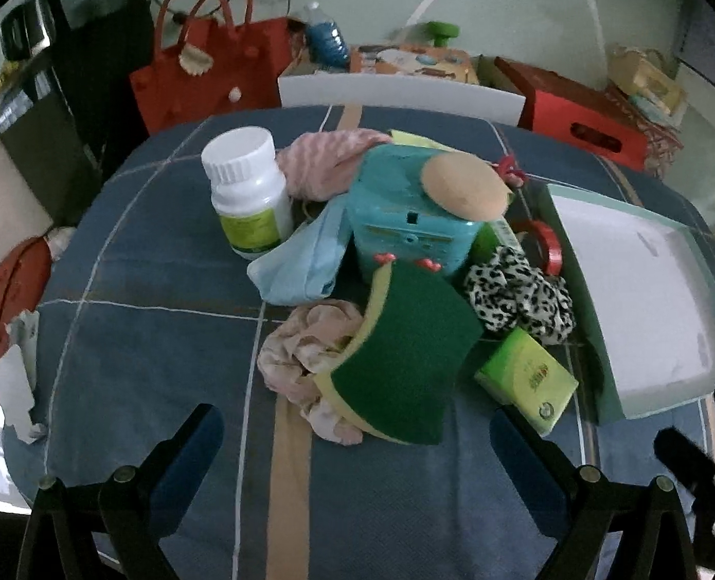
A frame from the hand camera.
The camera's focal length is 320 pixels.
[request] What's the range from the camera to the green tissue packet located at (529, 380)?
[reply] approx. 167 millimeters
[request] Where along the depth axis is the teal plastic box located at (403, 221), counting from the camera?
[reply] approx. 169 millimeters
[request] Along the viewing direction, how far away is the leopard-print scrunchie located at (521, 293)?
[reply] approx. 181 millimeters
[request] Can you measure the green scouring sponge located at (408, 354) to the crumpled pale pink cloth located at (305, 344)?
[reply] approx. 63 millimeters
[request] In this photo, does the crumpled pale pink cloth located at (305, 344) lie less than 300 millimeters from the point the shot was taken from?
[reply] yes
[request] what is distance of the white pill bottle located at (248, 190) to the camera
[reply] approx. 191 millimeters
